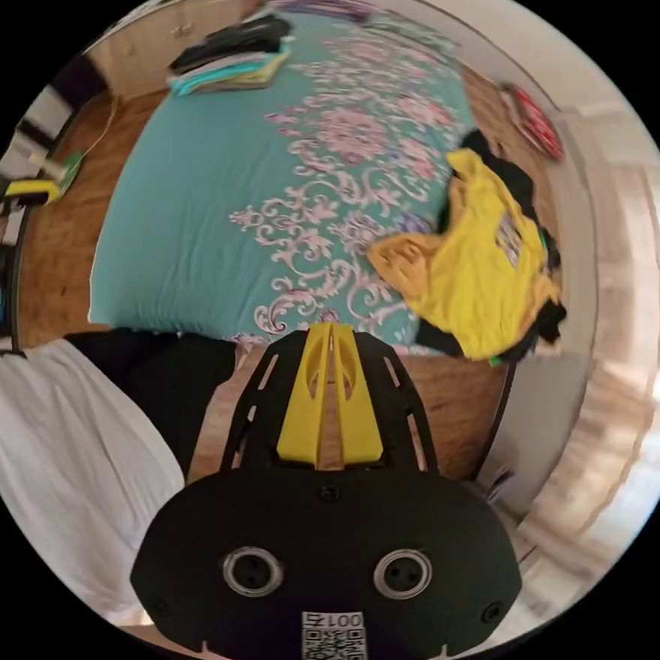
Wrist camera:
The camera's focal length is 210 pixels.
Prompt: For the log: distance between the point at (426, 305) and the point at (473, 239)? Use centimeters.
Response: It's about 24.4 cm.

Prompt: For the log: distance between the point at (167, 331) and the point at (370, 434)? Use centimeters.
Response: It's about 53.7 cm.

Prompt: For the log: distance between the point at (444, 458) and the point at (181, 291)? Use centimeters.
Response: It's about 212.9 cm.

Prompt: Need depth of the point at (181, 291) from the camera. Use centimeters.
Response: 40.4 cm or so.

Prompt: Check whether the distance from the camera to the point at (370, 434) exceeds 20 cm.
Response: nope

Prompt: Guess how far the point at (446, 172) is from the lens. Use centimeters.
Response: 52.6 cm or so.

